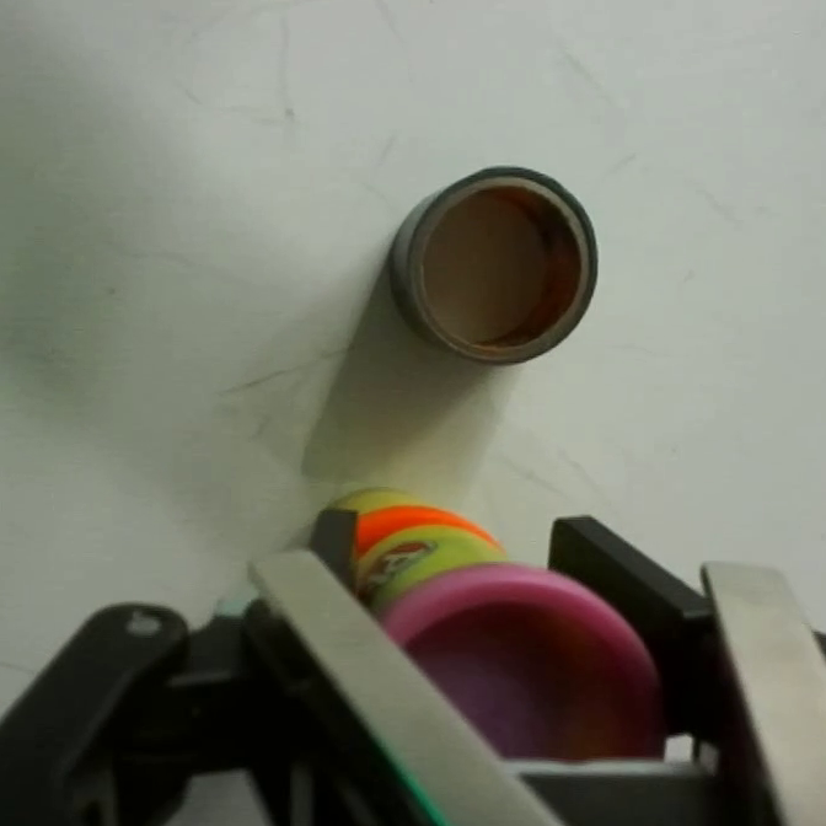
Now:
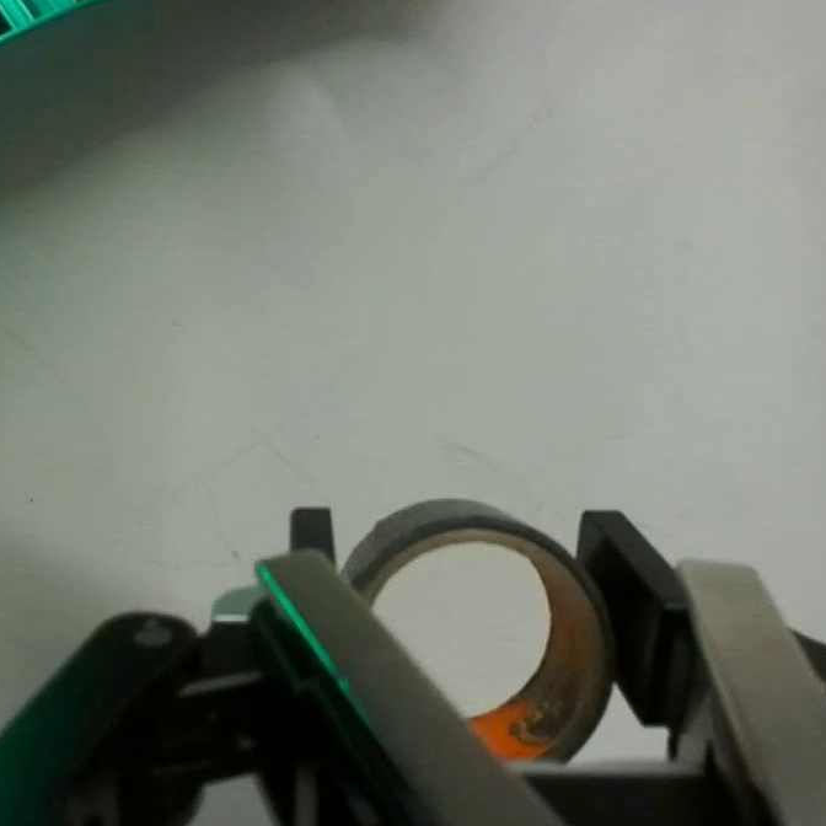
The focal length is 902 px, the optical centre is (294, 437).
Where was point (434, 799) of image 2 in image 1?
on the gripper
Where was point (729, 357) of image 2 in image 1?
out of view
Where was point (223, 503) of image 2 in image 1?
[299, 61]
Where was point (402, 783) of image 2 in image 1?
on the gripper
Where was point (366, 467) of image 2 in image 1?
[474, 69]
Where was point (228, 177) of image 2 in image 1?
out of view
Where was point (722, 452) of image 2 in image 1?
[820, 166]
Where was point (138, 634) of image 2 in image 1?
on the gripper
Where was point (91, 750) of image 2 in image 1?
on the gripper
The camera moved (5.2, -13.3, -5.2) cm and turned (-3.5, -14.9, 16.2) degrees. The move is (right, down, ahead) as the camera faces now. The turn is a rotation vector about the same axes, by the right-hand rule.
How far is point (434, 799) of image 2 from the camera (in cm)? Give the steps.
Match in image 1: it moves with the camera, so can't triangulate
Estimated depth ≈ 7.6 cm
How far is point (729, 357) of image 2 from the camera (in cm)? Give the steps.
Match in image 1: out of view, so can't triangulate
Estimated depth ≈ 23.8 cm
